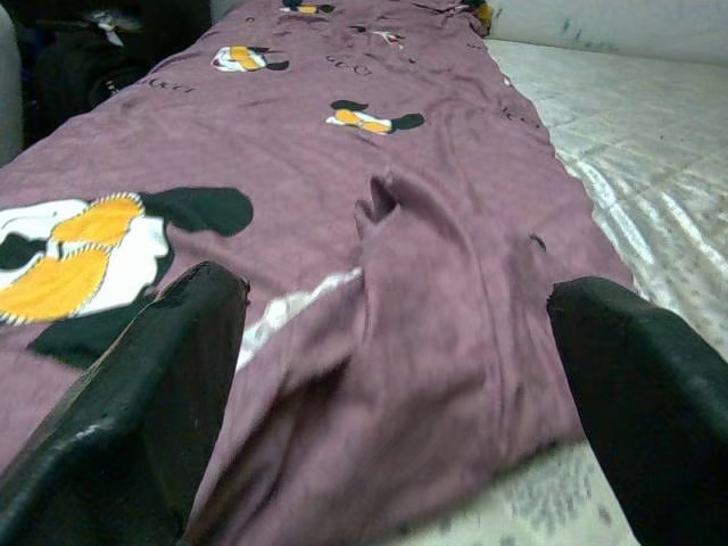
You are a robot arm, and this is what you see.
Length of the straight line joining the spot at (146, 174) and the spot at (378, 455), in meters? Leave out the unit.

0.395

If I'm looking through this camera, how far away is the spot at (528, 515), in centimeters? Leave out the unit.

24.6

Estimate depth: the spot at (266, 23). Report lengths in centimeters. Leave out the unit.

100.3

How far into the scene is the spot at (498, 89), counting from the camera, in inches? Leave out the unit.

30.9

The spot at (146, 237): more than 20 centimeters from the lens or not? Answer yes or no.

yes

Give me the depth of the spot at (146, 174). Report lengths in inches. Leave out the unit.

18.5

